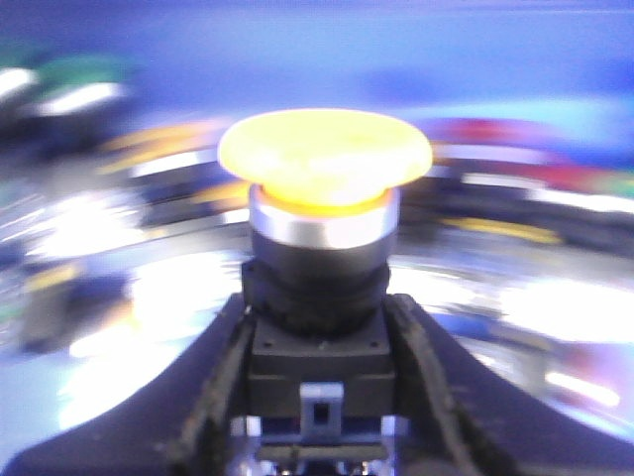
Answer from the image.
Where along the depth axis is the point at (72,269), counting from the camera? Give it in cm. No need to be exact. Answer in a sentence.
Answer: Relative to the camera, the point at (72,269) sits at a depth of 21 cm.
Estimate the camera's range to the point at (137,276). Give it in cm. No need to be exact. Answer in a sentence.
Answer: The distance between the camera and the point at (137,276) comes out to 22 cm.
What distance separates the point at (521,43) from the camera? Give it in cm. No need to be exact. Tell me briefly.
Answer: The depth of the point at (521,43) is 26 cm.
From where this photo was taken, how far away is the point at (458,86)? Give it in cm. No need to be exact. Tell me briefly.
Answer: The point at (458,86) sits 26 cm from the camera.
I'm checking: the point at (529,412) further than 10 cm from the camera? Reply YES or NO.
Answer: NO
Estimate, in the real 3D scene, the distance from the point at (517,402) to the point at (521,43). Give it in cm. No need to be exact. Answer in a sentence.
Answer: The point at (521,43) lies at a distance from the point at (517,402) of about 23 cm.
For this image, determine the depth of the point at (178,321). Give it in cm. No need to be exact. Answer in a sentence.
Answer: Measured from the camera, the point at (178,321) is 22 cm away.
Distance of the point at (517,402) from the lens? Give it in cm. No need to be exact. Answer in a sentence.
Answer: The distance between the lens and the point at (517,402) is 7 cm.
